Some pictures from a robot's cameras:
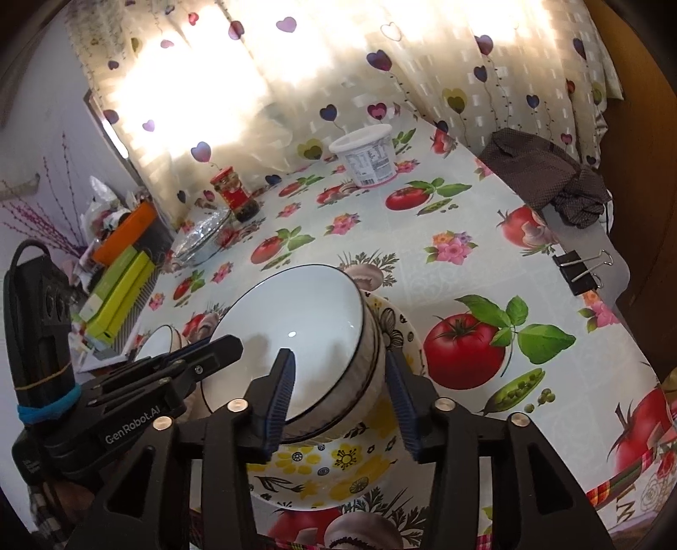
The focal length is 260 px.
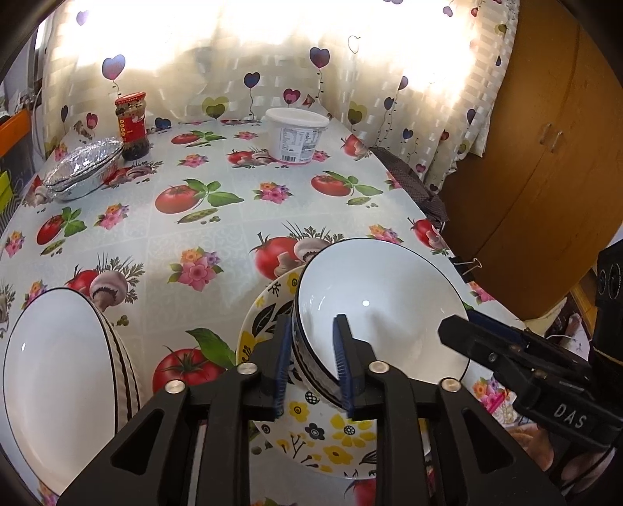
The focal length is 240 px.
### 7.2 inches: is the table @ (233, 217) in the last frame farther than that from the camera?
yes

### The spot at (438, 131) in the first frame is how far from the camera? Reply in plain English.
15.5 inches or so.

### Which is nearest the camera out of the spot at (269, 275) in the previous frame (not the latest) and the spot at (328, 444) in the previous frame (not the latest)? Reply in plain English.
Closer: the spot at (328, 444) in the previous frame (not the latest)

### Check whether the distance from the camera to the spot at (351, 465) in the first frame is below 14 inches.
yes

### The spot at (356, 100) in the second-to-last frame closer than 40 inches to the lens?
yes

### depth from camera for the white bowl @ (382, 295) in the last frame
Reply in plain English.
Approximately 6.7 inches.

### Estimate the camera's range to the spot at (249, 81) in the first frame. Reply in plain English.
I'd estimate 19.1 inches.

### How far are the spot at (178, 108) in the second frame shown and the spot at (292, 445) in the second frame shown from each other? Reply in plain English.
Somewhere around 26.6 inches.

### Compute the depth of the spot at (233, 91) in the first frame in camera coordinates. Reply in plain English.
Depth: 19.5 inches.

